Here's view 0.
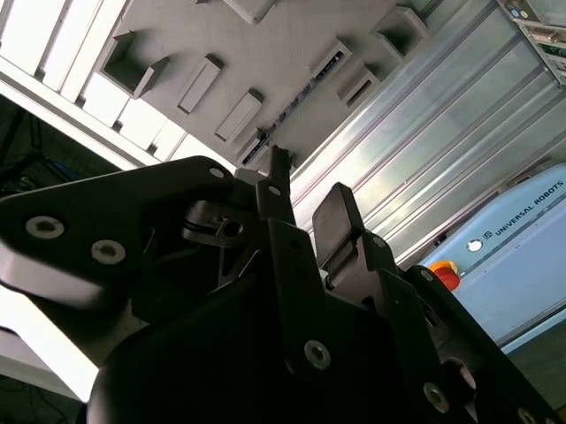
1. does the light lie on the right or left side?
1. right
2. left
1
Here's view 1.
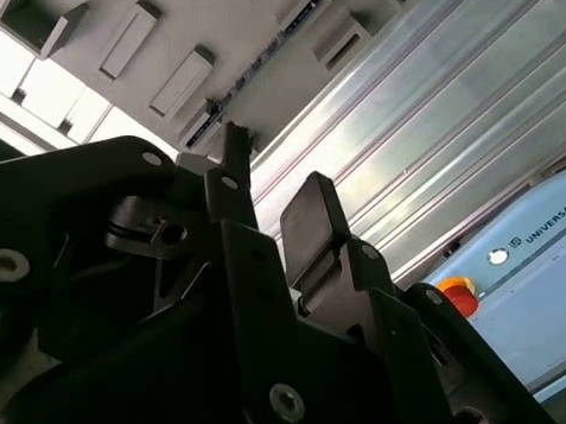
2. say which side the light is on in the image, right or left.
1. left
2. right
2
